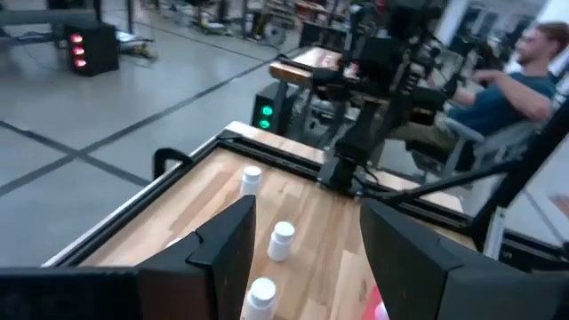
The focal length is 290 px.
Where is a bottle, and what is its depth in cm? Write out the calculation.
Location: (283, 232)
Edges: (276, 260), (286, 221)
Size in the image = sqrt((286 - 276)^2 + (260 - 221)^2) = 40 px
Physical size ≈ 7.8 cm
Distance from the camera = focal length * physical size / size in the image = 290 * 7.8 / 40 = 56.5 cm
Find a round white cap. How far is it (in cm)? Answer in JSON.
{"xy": [263, 288], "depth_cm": 41.7}
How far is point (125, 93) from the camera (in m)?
2.89
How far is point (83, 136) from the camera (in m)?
2.15
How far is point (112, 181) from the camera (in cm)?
181.8
